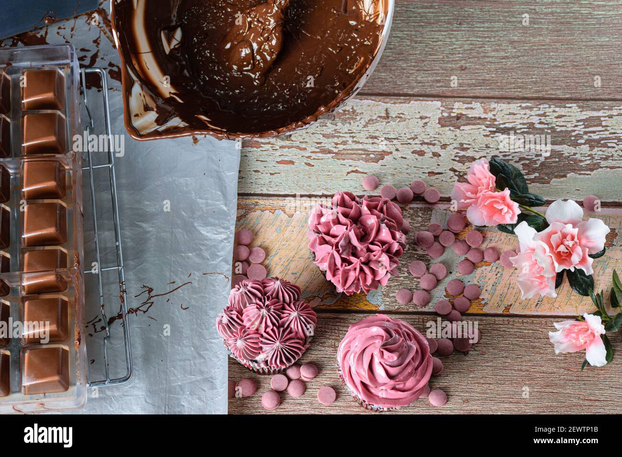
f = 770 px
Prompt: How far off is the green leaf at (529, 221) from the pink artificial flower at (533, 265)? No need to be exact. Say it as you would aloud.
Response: Five centimetres

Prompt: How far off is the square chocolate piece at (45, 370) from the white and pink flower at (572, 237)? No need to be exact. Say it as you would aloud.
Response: Thirty-eight centimetres

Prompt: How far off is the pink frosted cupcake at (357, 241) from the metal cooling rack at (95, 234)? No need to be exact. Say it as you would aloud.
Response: Twenty-one centimetres

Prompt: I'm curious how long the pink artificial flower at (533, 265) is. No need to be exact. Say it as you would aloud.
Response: Five centimetres

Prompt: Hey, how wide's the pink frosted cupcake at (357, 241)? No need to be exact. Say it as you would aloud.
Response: Seven centimetres

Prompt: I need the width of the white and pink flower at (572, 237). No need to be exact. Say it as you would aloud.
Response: Six centimetres

